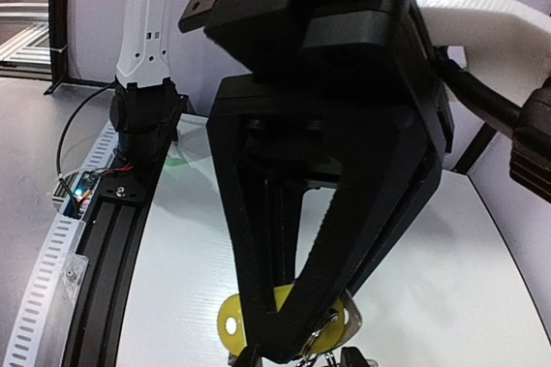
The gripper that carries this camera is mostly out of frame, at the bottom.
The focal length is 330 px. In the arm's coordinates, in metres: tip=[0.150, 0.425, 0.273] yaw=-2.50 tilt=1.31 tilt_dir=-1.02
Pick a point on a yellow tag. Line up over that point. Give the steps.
Yellow tag: pixel (229, 317)
Spot straight below the gripper: (302, 360)
Error right in the picture ≈ -0.024 m
Error up in the picture ≈ 0.015 m
Picture right, in the arm's axes = (cos(yaw), sin(yaw)) = (cos(-2.50), sin(-2.50)) = (-0.801, -0.598)
Picture up, in the arm's axes = (-sin(yaw), cos(yaw)) = (0.598, -0.801)
Move = error right * picture right + error up * picture up = -0.024 * (-0.801, -0.598) + 0.015 * (0.598, -0.801) = (0.028, 0.002) m
Goal = tip + move = (0.150, 0.425) + (0.028, 0.002) = (0.178, 0.427) m
Distance to move = sqrt(0.028^2 + 0.002^2) = 0.028 m
Lined up before the move (within 0.02 m)? 0.028 >= 0.02, so no
